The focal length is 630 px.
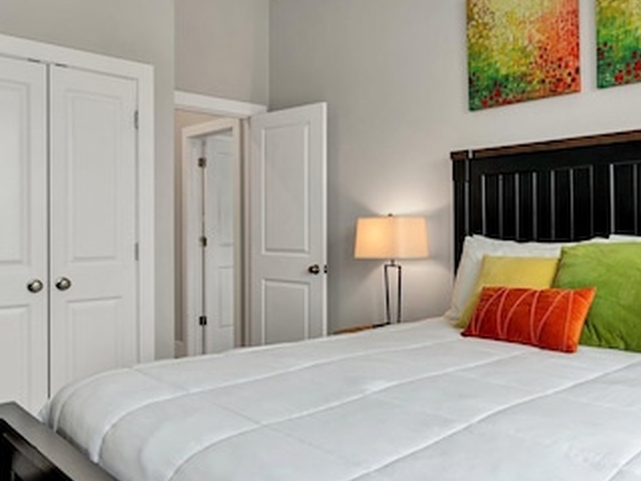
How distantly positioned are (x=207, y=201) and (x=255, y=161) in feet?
4.56

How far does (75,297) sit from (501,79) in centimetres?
254

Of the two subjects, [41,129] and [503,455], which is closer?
[503,455]

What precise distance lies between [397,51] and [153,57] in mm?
1467

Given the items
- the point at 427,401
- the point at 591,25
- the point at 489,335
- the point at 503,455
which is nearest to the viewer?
the point at 503,455

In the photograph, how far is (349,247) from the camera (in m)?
4.24

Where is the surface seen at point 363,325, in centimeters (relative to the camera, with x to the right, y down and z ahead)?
(29, 55, 404)

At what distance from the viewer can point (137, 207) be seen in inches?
145

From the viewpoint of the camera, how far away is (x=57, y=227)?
3355 mm

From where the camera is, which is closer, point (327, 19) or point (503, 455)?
point (503, 455)

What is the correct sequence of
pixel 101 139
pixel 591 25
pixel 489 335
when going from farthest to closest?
pixel 101 139 → pixel 591 25 → pixel 489 335

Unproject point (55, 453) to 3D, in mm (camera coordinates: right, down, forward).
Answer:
(-578, 468, 1423)

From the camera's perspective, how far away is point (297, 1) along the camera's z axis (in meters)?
4.56

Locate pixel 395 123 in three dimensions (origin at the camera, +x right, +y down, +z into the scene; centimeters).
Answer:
(47, -73, 388)

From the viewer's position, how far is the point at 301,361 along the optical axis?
1.98 meters

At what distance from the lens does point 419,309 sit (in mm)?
3729

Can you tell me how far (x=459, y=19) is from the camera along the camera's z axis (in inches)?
137

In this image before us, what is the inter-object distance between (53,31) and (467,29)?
221 centimetres

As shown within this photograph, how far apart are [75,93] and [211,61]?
127 centimetres

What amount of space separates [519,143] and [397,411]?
86.3 inches

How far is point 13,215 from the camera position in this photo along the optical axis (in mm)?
3219

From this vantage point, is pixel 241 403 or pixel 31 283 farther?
pixel 31 283

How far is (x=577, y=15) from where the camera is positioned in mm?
2935
